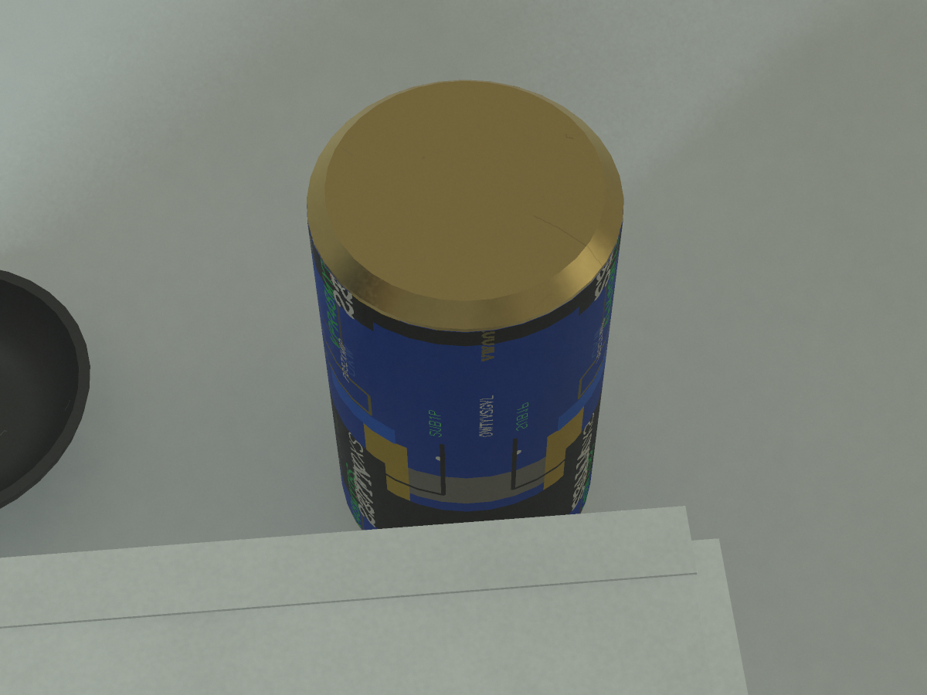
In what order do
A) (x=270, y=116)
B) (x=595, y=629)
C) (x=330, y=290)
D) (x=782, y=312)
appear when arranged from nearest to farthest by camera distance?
(x=595, y=629)
(x=330, y=290)
(x=782, y=312)
(x=270, y=116)

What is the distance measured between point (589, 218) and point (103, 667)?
0.562 feet

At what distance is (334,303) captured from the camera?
1.139ft

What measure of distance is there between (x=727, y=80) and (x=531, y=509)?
0.609 ft

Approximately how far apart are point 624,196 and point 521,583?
309 millimetres

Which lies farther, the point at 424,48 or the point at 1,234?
the point at 424,48

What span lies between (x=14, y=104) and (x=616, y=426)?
0.215m

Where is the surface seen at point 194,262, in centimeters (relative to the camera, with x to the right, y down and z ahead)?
(-7.8, -2.5, 48.6)

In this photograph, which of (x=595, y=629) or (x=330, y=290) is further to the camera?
(x=330, y=290)

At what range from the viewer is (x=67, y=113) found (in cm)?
51.7

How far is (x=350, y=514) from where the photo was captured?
440 millimetres

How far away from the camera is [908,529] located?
1.434 ft

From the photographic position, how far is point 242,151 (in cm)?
50.9

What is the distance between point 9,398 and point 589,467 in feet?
0.525

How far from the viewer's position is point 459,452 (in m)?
0.371

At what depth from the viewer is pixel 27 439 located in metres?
0.448

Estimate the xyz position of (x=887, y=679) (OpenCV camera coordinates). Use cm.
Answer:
(10.5, 8.2, 41.4)

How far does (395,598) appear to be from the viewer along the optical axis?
0.201 metres

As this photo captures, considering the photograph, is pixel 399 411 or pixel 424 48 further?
pixel 424 48

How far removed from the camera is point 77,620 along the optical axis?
19.9cm

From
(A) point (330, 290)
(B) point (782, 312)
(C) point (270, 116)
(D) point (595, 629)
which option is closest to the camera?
(D) point (595, 629)

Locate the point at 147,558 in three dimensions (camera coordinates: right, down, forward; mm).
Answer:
(-39, 26, 204)

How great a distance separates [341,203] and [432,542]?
0.149 m
